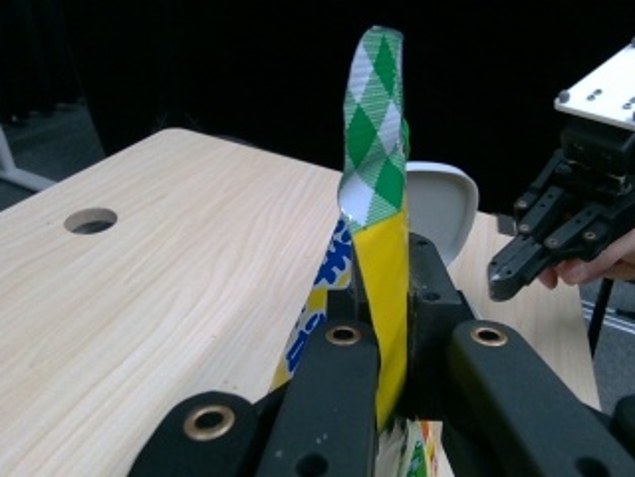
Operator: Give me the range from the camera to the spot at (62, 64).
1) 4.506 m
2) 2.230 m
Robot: 2
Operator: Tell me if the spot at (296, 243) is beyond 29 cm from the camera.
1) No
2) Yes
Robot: 2
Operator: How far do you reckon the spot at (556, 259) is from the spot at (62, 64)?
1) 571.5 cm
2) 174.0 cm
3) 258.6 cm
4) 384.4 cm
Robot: 3
